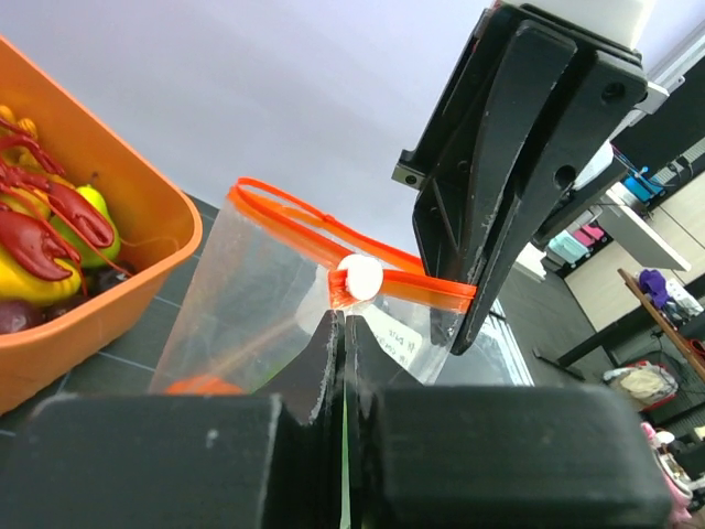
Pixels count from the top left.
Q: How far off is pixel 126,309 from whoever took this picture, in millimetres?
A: 396 mm.
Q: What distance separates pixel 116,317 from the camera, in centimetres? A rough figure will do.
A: 39 cm.
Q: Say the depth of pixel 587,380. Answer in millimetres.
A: 3402 mm.
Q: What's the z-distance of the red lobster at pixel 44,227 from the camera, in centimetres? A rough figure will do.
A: 41 cm.
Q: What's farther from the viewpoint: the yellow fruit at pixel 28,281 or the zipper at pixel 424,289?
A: The yellow fruit.
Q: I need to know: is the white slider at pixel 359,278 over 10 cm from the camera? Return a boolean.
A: True
